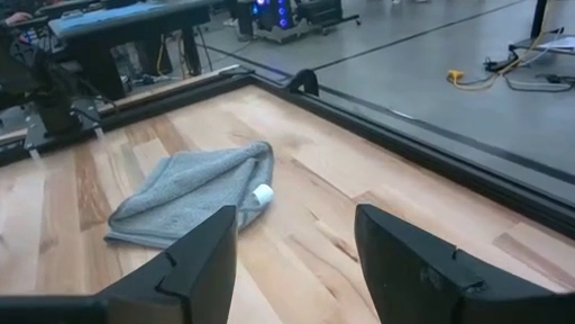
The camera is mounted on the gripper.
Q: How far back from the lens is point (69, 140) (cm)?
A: I'd say 59.8cm.
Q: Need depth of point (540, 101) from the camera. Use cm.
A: 241.5cm, roughly.
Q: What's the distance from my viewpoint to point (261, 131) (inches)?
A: The camera is 21.9in from point (261, 131).
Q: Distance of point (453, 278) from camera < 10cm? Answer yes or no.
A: Yes.
